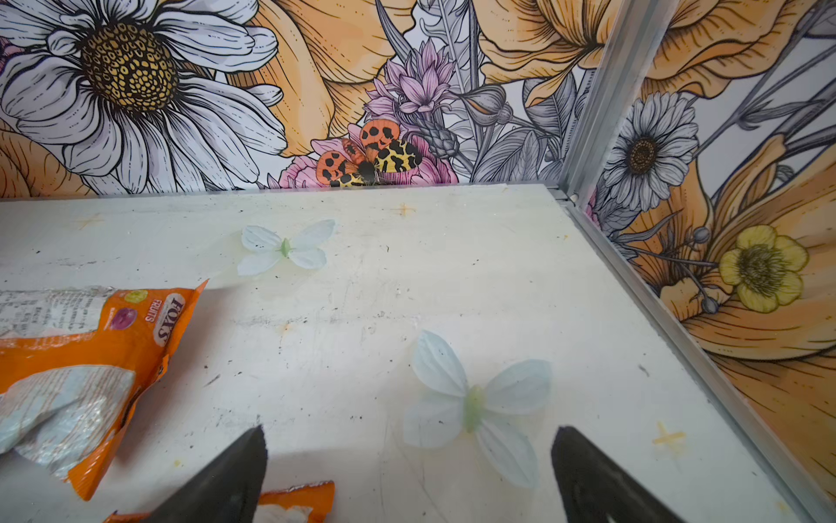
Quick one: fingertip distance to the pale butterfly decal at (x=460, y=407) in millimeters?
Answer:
117 mm.
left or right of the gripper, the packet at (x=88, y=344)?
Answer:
Left.
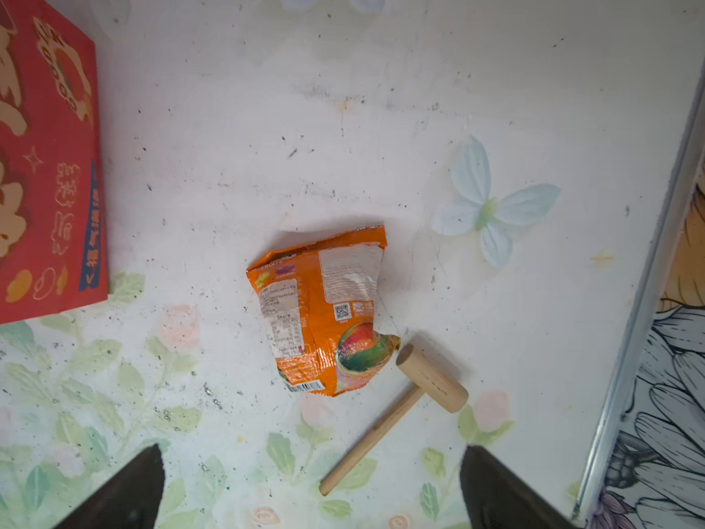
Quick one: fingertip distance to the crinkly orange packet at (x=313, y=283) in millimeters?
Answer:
153 mm.
